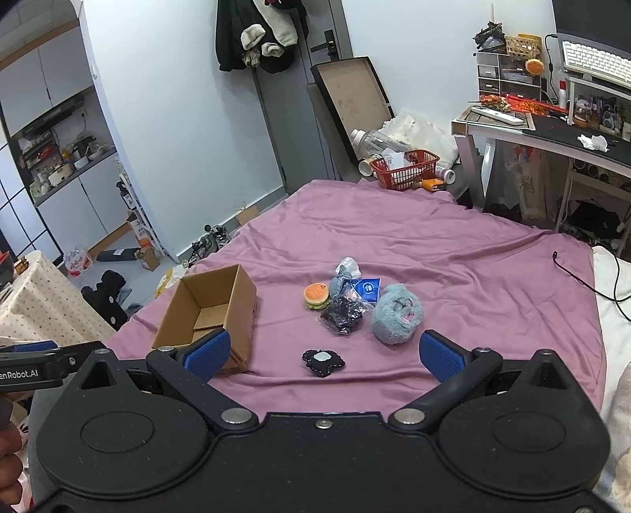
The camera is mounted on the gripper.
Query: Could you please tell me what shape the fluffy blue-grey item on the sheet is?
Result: It is roughly round, like a ball.
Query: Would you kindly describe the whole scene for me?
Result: A black gripper with blue pads is held over a surface covered by a pinkish-purple sheet, where an open cardboard box and several small items are lying. Behind it are a grey door with clothes hanging on it and a desk with a keyboard on a raised shelf. A kitchen area with pale cabinets can be seen on the left.
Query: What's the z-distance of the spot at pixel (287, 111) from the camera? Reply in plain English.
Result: Maybe 1.533 metres.
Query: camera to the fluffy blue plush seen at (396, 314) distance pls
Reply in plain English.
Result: The fluffy blue plush seen at (396, 314) sits about 0.416 metres away.
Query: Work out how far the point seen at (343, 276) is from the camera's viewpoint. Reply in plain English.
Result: The depth is 0.517 metres.
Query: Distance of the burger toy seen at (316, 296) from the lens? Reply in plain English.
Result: 0.520 metres or so.
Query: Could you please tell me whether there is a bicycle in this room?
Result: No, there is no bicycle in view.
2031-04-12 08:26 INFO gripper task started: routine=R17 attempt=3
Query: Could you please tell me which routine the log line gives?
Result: Routine R17
